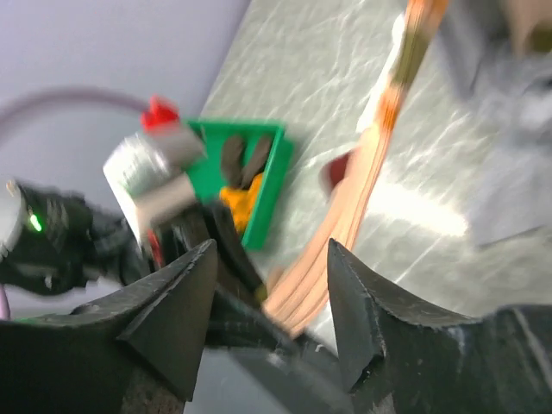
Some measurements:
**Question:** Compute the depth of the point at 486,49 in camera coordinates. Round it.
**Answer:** I'd estimate 41 cm.

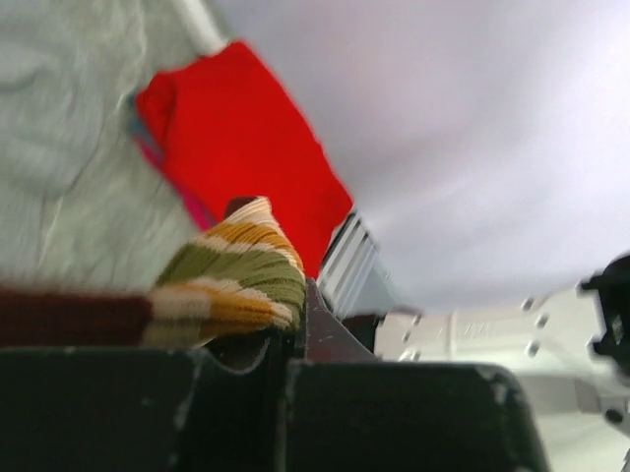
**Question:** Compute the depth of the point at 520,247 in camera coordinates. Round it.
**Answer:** I'd estimate 61 cm.

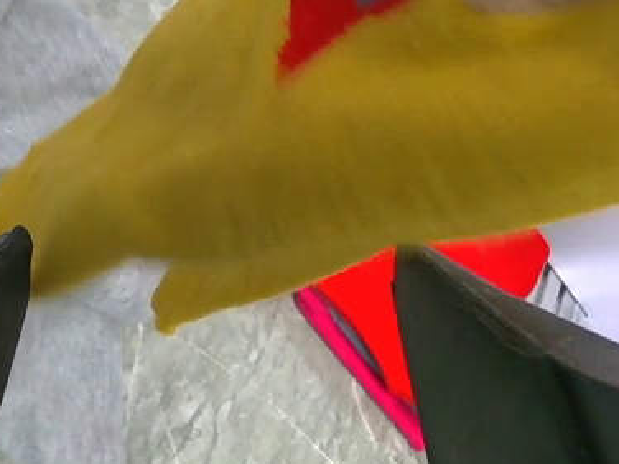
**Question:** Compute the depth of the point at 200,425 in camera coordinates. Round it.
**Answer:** I'd estimate 37 cm.

